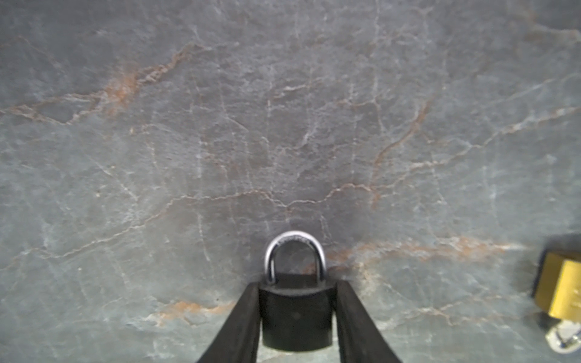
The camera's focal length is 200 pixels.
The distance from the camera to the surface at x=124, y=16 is 3 inches.
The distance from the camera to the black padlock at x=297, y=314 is 3 inches.
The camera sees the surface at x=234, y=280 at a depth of 4 inches.
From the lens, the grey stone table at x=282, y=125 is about 3 inches away.
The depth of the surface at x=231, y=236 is 4 inches.
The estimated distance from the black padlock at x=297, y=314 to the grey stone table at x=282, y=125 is 3 inches.
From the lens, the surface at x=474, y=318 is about 4 inches away.
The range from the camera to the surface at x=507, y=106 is 3 inches.
